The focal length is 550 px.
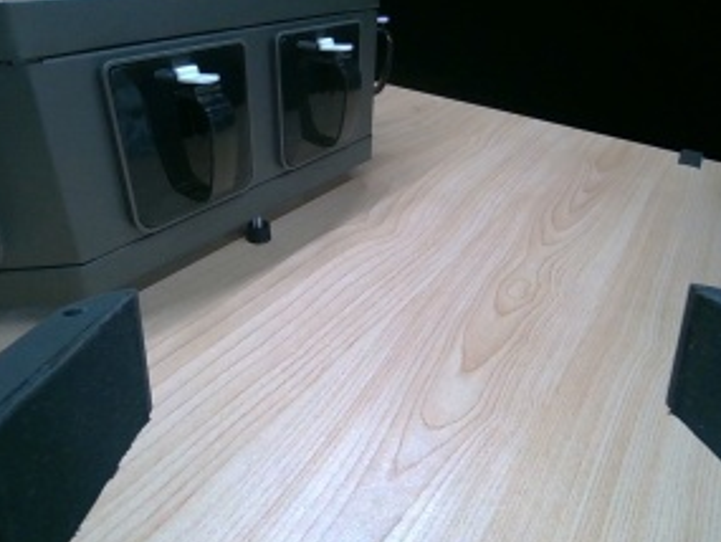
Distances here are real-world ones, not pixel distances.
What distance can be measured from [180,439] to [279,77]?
0.756ft

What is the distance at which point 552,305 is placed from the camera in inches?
12.70

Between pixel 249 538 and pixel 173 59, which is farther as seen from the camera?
pixel 173 59

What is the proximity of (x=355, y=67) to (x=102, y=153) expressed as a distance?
0.632ft

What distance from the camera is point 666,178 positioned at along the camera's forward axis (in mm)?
567

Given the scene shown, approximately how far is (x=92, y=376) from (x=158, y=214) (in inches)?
9.53

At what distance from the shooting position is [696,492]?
0.208m

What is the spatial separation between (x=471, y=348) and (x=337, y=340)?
0.223 ft

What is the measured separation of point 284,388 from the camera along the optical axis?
24.4 centimetres

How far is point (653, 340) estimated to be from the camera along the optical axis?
0.981 ft

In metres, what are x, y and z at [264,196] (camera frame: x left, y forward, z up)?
(0.066, 0.379, 0.051)

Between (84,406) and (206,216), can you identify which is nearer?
(84,406)

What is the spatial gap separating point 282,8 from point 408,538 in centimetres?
29.8

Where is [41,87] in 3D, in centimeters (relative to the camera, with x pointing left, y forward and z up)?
(13.5, 22.9, 7.8)

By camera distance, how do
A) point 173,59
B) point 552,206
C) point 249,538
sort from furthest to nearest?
point 552,206 > point 173,59 > point 249,538

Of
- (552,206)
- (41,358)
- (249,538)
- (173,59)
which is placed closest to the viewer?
(41,358)

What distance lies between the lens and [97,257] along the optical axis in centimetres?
27.9

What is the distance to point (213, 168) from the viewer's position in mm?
295

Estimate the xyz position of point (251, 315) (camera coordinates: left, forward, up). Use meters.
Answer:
(0.058, 0.294, -0.024)

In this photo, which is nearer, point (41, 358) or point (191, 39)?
point (41, 358)

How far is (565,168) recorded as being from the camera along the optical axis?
1.869 feet

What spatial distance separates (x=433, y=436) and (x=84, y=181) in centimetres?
20.0

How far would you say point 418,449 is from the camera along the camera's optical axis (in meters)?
0.219
